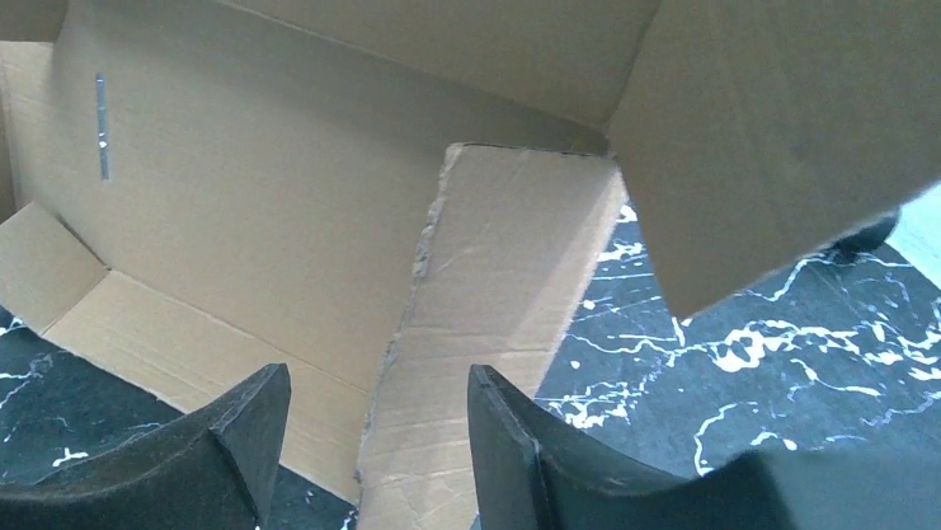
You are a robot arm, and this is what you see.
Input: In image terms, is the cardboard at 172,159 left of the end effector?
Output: yes
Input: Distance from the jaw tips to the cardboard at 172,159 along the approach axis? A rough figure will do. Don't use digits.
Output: fifteen centimetres
